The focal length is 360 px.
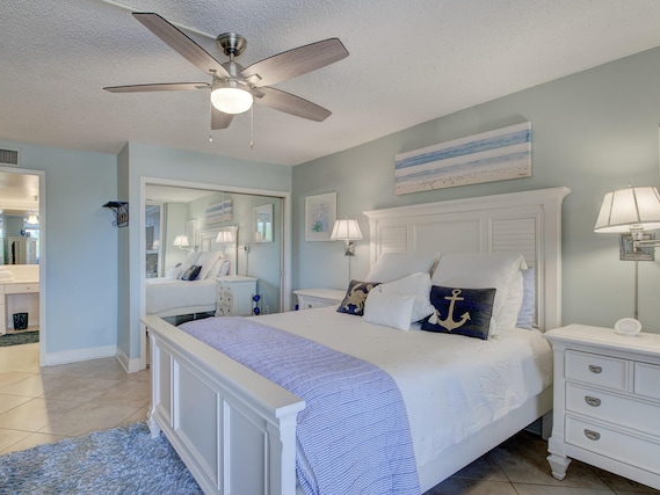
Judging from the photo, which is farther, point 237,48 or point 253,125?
point 253,125

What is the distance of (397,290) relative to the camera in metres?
2.50

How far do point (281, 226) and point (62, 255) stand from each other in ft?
8.29

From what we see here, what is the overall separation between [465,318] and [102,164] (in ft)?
13.9

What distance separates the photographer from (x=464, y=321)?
214 cm

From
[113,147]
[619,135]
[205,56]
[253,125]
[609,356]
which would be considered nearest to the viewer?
[205,56]

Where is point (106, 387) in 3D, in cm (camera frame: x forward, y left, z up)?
(324, 204, -128)

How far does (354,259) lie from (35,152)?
3604 mm

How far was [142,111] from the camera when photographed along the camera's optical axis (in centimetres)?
290

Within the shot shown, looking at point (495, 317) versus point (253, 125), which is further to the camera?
point (253, 125)

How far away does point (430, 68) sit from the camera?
227 cm

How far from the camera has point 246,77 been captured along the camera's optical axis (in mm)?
1707

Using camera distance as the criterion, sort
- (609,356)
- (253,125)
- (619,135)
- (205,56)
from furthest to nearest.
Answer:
(253,125)
(619,135)
(609,356)
(205,56)

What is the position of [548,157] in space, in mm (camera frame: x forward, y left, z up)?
(2498, -1491, 620)

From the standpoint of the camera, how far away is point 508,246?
2.61 metres

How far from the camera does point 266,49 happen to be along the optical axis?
202cm

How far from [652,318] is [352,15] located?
231 cm

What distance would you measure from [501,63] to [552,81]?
1.68 feet

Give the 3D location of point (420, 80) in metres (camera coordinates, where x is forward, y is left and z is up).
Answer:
(2.42, -0.60, 1.12)

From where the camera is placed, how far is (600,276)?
2252mm

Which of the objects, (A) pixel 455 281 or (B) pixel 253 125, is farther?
(B) pixel 253 125

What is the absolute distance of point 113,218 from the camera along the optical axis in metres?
4.21

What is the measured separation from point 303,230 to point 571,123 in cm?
307
